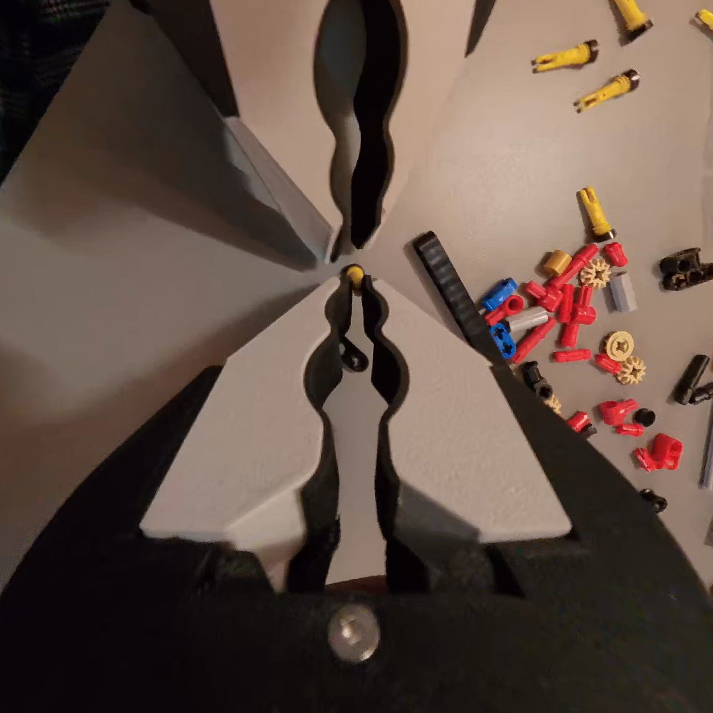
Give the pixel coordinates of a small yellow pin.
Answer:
(353,273)

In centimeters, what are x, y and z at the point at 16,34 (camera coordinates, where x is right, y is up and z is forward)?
(-10.8, 10.3, 13.4)

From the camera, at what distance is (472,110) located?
15.9 cm

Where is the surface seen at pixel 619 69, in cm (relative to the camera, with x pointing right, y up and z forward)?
(10.3, 11.3, 16.5)

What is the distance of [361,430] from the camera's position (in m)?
0.179

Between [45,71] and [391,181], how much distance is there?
0.414 ft

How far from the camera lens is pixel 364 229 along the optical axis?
0.466 feet

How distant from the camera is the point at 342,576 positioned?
0.192m

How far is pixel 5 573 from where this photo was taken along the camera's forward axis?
0.166m

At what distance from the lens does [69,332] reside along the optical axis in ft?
0.499

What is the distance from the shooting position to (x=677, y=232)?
0.184 meters

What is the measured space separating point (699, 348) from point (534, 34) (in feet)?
0.496

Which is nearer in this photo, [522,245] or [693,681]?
[693,681]

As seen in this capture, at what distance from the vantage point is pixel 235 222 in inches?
6.05

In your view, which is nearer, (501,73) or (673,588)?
(673,588)

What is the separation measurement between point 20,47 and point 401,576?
235 millimetres

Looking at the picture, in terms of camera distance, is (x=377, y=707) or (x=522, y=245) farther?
(x=522, y=245)

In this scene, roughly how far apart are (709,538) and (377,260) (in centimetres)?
21.3
